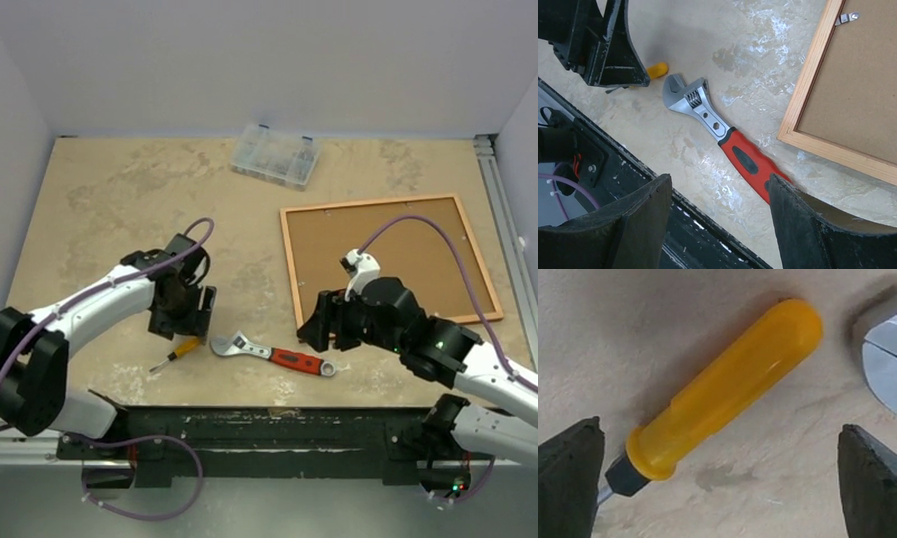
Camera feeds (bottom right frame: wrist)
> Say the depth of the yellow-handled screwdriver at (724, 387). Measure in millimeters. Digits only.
157
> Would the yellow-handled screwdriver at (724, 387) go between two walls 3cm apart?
yep
